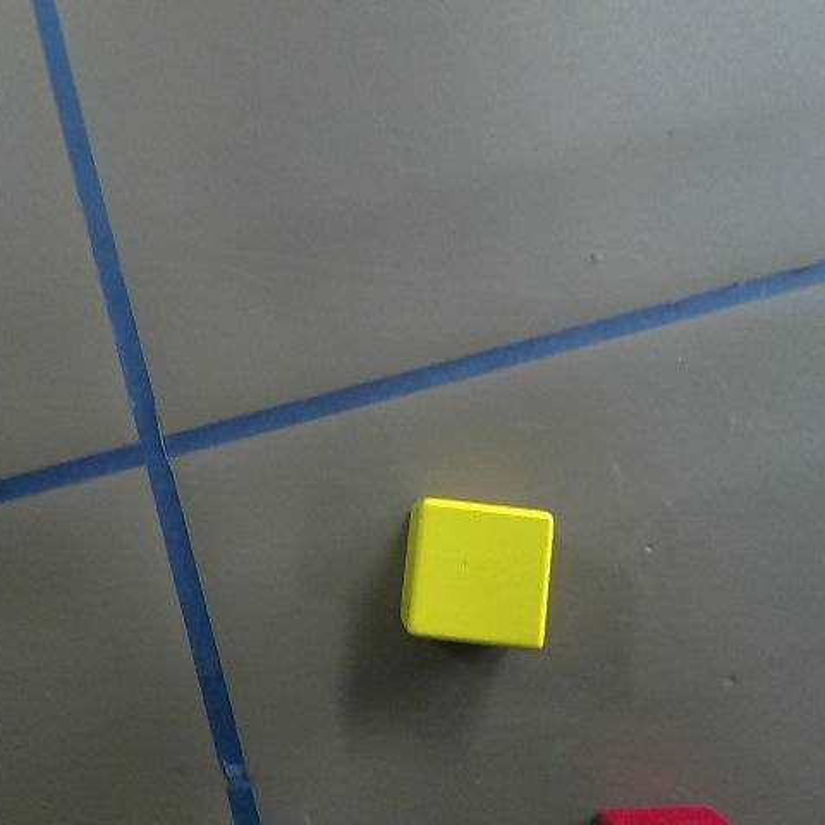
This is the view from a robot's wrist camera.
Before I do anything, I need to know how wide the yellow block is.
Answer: I'd say 0.053 m.
